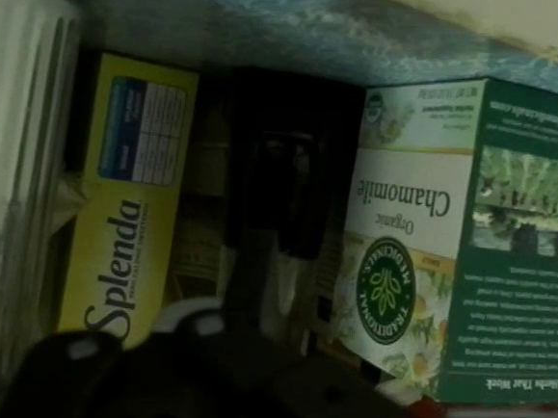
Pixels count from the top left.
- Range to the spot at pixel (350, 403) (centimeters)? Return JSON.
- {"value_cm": 9.0}
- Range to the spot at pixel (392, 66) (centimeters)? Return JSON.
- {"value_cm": 25.1}
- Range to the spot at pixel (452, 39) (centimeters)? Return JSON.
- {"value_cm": 19.3}
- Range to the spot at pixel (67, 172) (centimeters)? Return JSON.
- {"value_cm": 32.2}
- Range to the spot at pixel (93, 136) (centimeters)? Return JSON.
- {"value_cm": 34.2}
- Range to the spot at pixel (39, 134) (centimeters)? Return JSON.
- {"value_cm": 21.0}
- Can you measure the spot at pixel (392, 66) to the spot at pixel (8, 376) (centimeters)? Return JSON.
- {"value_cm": 16.1}
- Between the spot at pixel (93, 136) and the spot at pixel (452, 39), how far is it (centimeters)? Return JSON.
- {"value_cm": 20.2}
